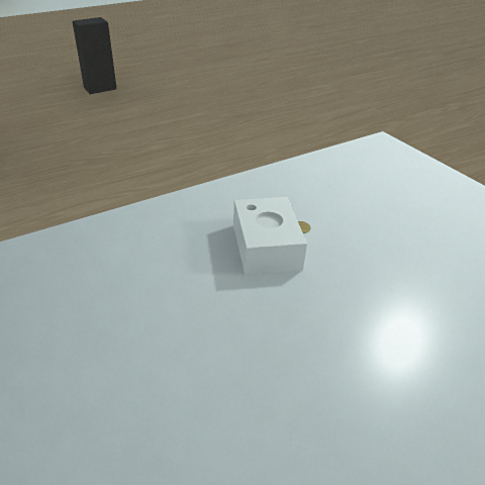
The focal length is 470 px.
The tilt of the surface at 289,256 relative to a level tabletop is 90 deg.
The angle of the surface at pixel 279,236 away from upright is 90 deg.
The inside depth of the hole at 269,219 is 0.006 m.
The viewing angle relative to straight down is 51 deg.
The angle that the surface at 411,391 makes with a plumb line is 90 deg.
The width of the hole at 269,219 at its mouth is 0.032 m.
